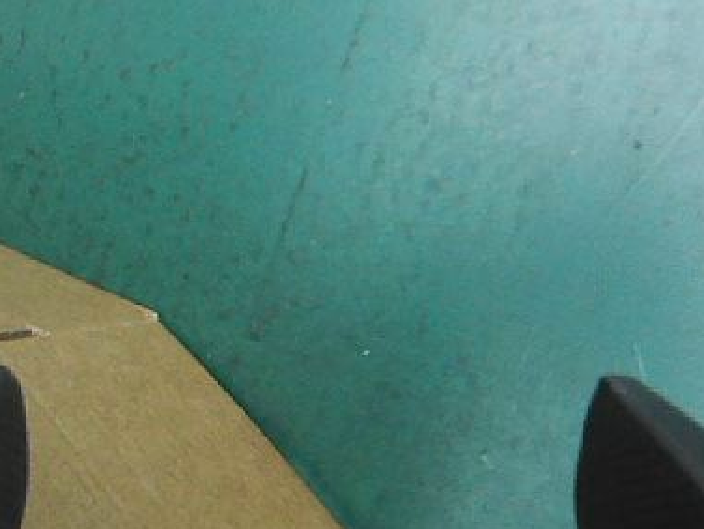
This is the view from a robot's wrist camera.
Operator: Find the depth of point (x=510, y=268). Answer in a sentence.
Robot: The distance from the camera to point (x=510, y=268) is 24.7cm.
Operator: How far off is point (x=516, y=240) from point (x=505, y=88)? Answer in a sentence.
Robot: The Euclidean distance from point (x=505, y=88) to point (x=516, y=240) measures 4.0cm.
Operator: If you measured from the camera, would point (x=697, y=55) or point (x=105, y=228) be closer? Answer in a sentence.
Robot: Looking at point (x=697, y=55) and point (x=105, y=228), what sits nearer the lens is point (x=697, y=55).
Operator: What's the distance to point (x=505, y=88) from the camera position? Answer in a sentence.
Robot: From the look of it, point (x=505, y=88) is 24.2cm from the camera.
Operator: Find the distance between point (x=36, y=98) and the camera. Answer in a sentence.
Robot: Point (x=36, y=98) has a depth from the camera of 27.9cm.
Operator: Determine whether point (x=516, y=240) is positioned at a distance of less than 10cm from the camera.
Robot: No
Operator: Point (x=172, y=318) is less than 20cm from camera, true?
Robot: No
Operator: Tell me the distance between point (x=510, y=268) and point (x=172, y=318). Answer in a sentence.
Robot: A straight line from point (x=510, y=268) to point (x=172, y=318) would be 10.0cm long.
